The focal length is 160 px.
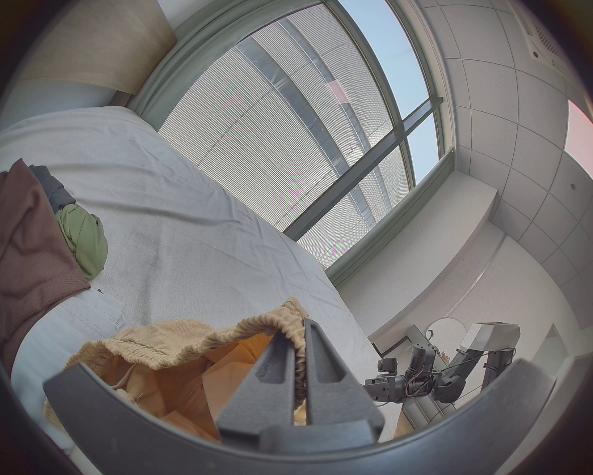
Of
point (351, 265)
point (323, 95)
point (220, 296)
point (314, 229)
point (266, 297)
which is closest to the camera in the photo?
point (220, 296)

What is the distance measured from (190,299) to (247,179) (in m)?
1.054

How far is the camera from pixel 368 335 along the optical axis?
5.288 ft

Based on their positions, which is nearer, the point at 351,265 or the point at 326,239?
the point at 326,239

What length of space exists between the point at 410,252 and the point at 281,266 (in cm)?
184.8

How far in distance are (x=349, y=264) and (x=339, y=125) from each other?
1517mm

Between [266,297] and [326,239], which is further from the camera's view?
[326,239]

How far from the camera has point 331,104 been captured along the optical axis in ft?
3.423

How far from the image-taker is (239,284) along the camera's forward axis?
0.436 metres

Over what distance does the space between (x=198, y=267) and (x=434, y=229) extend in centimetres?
248.4

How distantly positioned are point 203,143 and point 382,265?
7.450 ft

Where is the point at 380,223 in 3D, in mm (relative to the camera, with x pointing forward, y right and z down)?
(1807, 1021, -171)

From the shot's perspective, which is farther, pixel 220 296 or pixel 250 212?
pixel 250 212

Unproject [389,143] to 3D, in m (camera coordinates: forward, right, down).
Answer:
(1.328, 0.930, -0.940)

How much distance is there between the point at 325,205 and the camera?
144.7 cm

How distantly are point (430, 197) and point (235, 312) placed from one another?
8.891 feet

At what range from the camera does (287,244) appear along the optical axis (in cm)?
121.2

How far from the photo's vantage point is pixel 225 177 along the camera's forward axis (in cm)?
106.7

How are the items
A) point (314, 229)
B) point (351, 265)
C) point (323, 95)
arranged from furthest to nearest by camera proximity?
point (351, 265) > point (314, 229) > point (323, 95)

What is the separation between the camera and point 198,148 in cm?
87.9

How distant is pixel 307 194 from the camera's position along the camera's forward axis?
1.446 meters

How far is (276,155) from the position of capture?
113.5 cm

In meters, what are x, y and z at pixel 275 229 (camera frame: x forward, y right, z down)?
(1.267, -0.165, -0.066)
